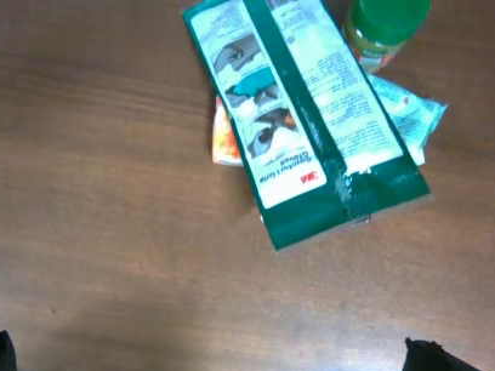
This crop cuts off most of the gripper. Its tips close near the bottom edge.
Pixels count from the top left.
Using the camera on my hand, how far up or down is the round green lid located at (387, 20) from where I point?
1. 87 millimetres down
2. 87 millimetres up

2.

What's the horizontal offset of the round green lid located at (387, 20) from the tool tip in this view?
1. 171 millimetres to the right
2. 171 millimetres to the left

1.

How far should the end effector advance along its axis to be level with the round green lid located at (387, 20)?
1. 698 millimetres
2. 1012 millimetres
3. 332 millimetres
4. 481 millimetres

3.

